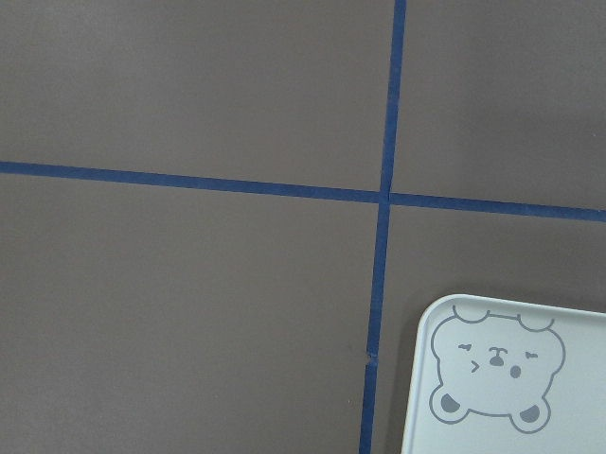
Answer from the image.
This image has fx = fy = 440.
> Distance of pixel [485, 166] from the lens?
Pixel [485, 166] sits about 37.4 cm away.
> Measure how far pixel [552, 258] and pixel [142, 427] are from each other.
approx 37.8 cm
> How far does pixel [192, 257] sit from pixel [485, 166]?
Somewhere around 26.1 cm.
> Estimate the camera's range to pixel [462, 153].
Looks like 37.4 cm.
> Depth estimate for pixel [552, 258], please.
37.4 cm, roughly.
